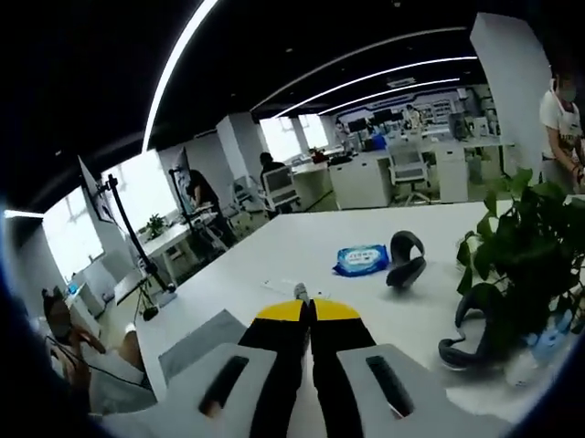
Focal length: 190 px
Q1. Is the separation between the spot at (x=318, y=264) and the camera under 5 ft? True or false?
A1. true

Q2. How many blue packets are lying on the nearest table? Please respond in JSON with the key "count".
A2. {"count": 1}

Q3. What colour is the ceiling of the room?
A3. Black

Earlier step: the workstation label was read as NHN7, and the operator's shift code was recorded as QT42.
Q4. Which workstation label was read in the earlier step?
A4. The workstation label was read as NHN7.

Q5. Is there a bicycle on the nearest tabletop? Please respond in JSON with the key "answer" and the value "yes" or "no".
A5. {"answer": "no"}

